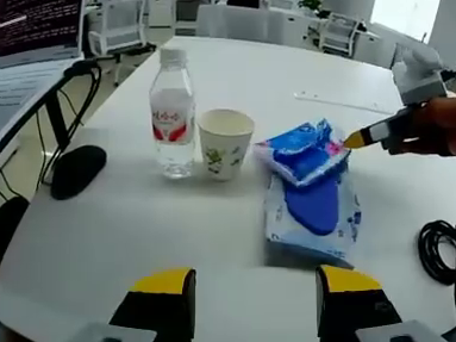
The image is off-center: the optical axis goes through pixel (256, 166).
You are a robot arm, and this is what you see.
Give the 3D coordinates of the larger blue wipes pack relative to the camera origin, in cm, with the axis convention x right, y down, z forward. (7.4, 6.3, 31.1)
Report the vector from the camera to the paper cup as three numbers in cm, with axes x right, y down, z forward. (-3.6, -2.2, 29.8)
Give the black mouse's coordinates in the camera frame, in cm, with axes x right, y down, z forward. (-24.6, 1.3, 28.8)
Determine the vector, in cm, from the camera's origin to the small blue packet, with components along x right, y down, z forward. (6.9, -1.1, 36.5)
